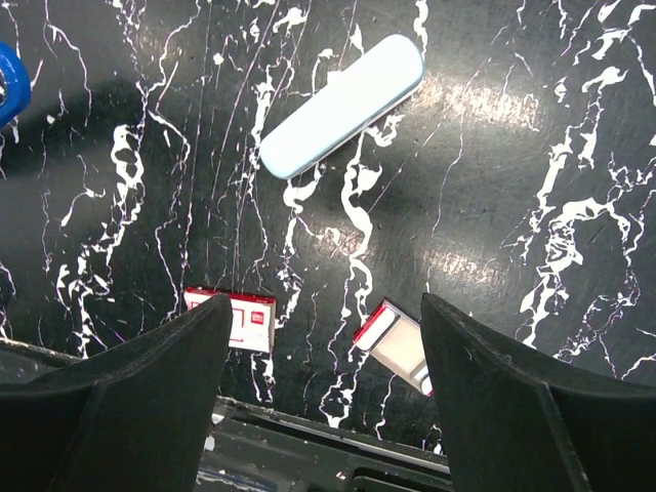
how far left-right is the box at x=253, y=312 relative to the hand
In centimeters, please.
My estimate is 5 centimeters to the left.

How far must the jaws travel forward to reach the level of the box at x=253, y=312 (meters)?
Estimated 0.07 meters.

